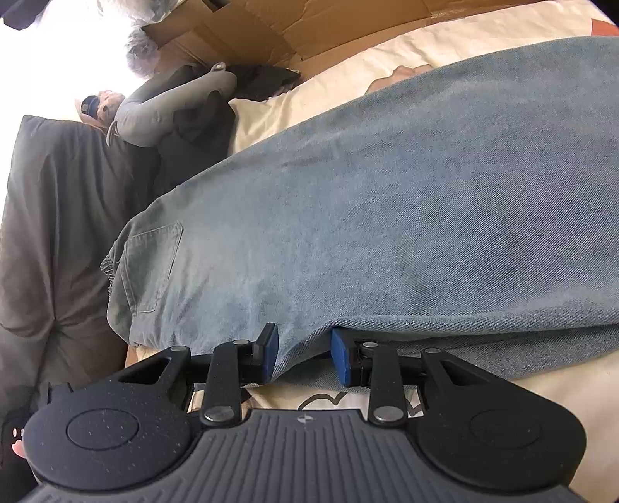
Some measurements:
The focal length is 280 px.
1. I'd like the distance from the camera to point 246,324. (in inches)
8.4
2. Is point 116,279 further back in the scene than point 277,274? Write 1 for yes and 0 for no.
1
3. how far away is point 212,453 from the camera in this shot
(in inches)
1.8
4. What's the distance from my viewpoint to point 73,156 in inches?
14.2
